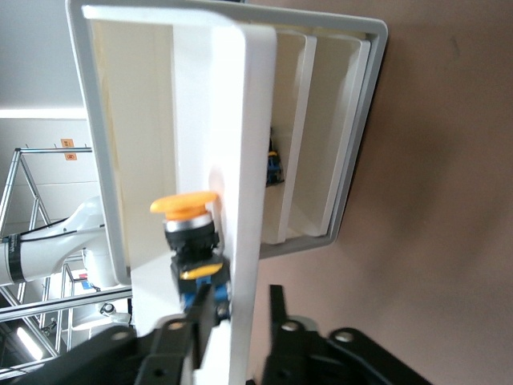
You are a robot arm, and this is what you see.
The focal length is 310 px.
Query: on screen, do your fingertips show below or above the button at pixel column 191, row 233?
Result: Below
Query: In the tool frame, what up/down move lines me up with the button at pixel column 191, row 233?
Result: Up: 4.0cm
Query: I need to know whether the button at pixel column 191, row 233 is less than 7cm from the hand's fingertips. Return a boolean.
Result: True
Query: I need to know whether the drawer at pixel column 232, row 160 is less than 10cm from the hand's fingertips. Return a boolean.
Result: True
